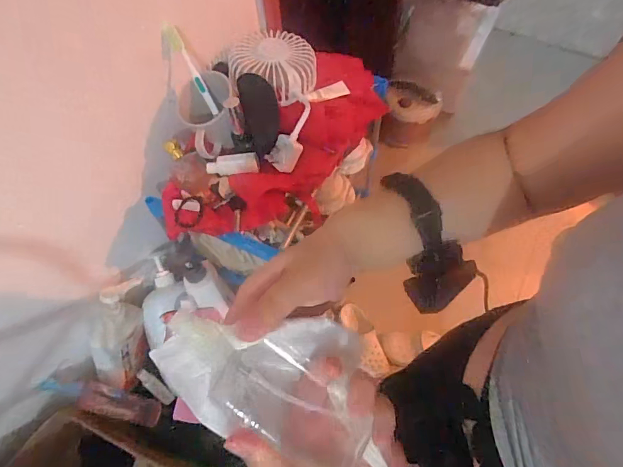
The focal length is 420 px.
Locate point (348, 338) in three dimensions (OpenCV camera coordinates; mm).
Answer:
(27, 75, 296)

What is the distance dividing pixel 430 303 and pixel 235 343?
0.19 m

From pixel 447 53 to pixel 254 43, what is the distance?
4.285 ft

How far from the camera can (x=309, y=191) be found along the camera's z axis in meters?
0.63

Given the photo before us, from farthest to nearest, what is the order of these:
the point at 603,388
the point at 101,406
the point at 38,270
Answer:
the point at 101,406, the point at 38,270, the point at 603,388

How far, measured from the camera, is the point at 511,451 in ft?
1.03

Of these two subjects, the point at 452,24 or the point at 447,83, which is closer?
the point at 452,24

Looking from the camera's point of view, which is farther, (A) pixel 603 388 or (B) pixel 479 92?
(B) pixel 479 92

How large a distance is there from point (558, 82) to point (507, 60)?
298mm

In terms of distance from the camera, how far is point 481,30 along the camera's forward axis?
1671mm

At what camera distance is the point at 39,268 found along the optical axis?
0.56m

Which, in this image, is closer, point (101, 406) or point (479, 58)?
point (101, 406)

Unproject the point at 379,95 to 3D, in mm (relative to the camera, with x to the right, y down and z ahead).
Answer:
(121, -244, 738)

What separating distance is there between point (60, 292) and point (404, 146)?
156.6cm

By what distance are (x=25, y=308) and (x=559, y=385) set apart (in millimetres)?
620

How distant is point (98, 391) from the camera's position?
0.69 meters

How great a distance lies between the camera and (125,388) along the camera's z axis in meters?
0.72

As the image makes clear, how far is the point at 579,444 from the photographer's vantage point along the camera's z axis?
23.2 cm

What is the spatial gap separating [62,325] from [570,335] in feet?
2.24

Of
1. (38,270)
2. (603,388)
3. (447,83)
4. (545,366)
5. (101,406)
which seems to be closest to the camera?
(603,388)

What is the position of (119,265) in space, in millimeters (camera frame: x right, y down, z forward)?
(-330, 55, 719)

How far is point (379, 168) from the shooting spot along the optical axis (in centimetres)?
182.1

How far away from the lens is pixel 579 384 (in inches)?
9.20
